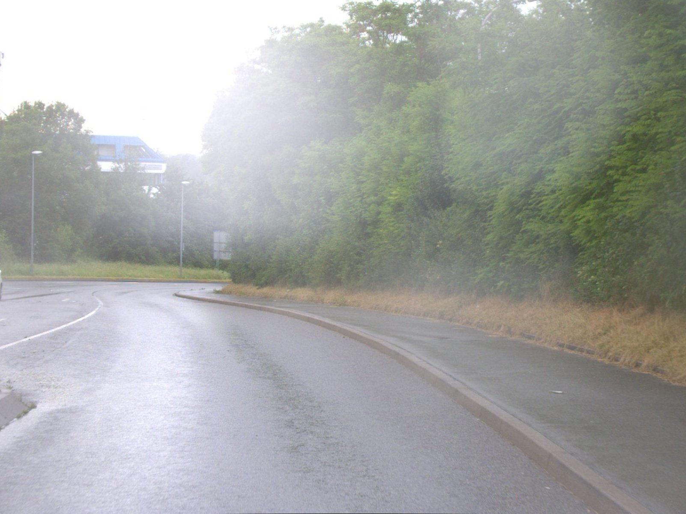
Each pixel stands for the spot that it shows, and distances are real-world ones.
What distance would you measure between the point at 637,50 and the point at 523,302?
6.35m

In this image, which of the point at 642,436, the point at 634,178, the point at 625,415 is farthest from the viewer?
the point at 634,178

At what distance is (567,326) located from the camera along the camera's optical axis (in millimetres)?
22047

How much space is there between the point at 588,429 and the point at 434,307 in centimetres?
2123

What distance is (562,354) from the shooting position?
1930 centimetres

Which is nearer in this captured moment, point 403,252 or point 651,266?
point 651,266

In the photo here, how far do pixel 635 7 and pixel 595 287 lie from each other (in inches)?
181

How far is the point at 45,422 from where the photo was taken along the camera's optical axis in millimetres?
13263

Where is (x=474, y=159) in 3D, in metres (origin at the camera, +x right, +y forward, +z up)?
(2.89, 32.37, 2.13)

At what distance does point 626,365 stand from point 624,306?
131 inches

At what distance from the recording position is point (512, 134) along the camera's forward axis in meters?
28.3

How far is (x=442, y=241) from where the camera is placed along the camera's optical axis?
3404 cm

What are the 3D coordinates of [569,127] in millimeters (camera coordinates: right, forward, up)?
(4035, 26180, 2290)

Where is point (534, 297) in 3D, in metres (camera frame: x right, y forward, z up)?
(3.46, 26.66, -0.73)

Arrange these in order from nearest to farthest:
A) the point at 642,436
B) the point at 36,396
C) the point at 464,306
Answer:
the point at 642,436, the point at 36,396, the point at 464,306

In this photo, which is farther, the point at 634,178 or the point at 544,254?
the point at 544,254

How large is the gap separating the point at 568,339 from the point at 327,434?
32.8 ft

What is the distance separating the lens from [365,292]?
143ft

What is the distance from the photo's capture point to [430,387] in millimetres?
15710

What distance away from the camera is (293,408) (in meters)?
13.7

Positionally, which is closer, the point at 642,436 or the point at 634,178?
the point at 642,436

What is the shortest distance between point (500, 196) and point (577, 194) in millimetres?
5885

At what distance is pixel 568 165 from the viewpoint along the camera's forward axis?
24.8 metres
